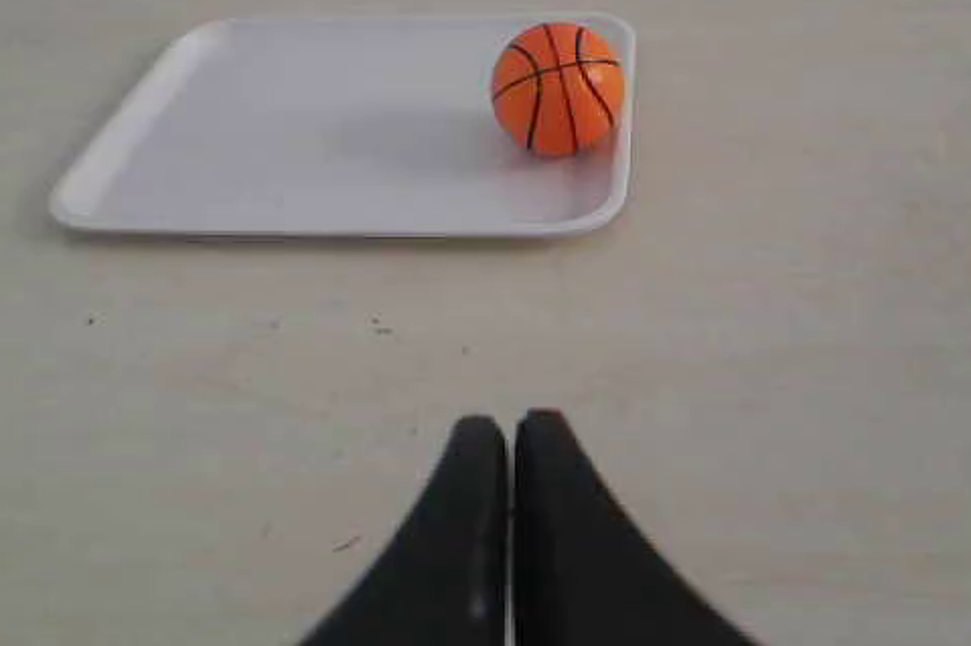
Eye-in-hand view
> will need to grip the ball @ (560,90), how wide is it
(Unit: meters) Round it.
It's about 0.06m across.
> From this vantage point, how far off is the ball @ (560,90) in meters? Round it.
Looks like 0.42m.
